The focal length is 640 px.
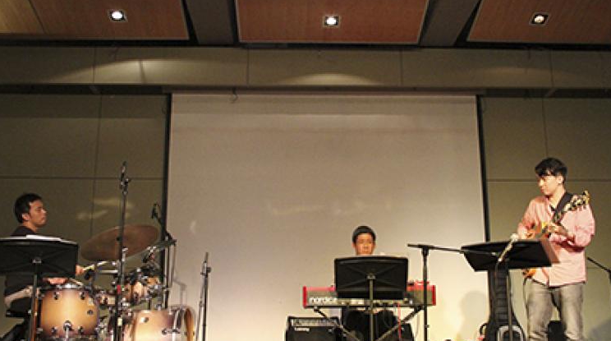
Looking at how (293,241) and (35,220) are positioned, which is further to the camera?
(293,241)

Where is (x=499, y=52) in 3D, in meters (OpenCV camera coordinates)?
(2.03, -1.23, 6.71)

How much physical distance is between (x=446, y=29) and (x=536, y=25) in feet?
2.83

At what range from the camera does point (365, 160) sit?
6.62 meters

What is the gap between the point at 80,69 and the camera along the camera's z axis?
21.3 ft

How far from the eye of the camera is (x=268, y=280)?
628 centimetres

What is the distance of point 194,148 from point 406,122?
223cm

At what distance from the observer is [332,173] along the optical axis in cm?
658

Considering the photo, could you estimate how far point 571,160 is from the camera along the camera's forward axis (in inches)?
266

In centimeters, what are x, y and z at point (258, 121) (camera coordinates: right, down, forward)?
(-50, -52, 669)

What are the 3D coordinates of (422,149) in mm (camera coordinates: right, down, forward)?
(1217, -222, 6656)

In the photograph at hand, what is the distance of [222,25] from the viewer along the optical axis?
6.26 metres

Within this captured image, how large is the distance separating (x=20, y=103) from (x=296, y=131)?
296 cm

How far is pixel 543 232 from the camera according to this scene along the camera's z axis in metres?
4.72

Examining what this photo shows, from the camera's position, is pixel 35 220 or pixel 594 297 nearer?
pixel 35 220

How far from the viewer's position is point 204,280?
20.4ft

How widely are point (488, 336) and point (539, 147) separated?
2.17 meters

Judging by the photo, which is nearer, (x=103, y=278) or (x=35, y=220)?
(x=35, y=220)

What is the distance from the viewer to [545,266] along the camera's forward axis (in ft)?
13.8

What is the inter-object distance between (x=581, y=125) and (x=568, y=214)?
2402 mm

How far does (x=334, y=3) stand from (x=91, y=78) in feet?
8.48
